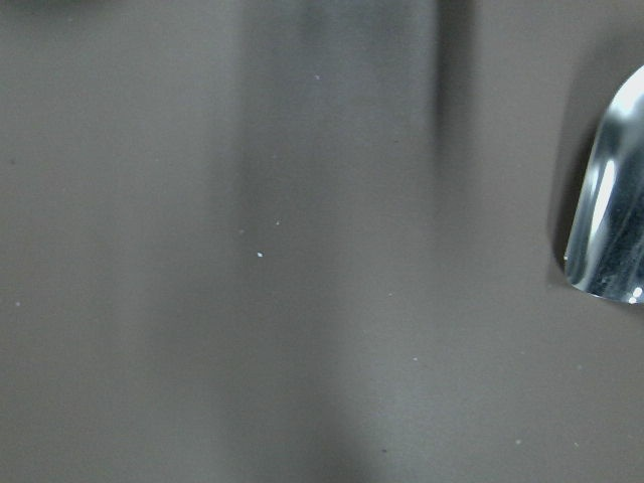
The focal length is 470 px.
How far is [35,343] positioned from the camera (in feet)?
1.017

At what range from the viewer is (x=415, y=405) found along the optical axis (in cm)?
29.4

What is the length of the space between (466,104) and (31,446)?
362mm

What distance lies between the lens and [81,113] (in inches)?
12.00

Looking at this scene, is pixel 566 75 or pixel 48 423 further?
pixel 48 423

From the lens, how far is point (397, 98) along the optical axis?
0.956 feet

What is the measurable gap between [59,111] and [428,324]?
27.7 centimetres

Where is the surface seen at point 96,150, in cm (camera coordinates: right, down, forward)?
(-14.9, -5.9, 30.5)

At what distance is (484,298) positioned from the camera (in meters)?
0.290

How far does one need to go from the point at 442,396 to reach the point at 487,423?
0.106 feet

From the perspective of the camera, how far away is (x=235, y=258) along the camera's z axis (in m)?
0.300

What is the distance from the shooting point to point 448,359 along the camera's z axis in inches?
11.50

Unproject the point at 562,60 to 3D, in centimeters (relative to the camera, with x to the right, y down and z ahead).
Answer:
(14.7, -11.0, 28.4)

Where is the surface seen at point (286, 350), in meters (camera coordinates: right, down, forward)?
(-0.024, 0.071, 0.298)

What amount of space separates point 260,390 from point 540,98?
0.834 ft

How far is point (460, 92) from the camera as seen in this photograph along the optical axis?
289 mm

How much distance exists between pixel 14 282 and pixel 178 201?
0.410 ft

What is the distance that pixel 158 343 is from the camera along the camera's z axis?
11.96 inches

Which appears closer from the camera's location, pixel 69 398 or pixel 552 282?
pixel 552 282

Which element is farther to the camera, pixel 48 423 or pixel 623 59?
pixel 48 423

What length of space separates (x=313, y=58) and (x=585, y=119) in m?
0.171
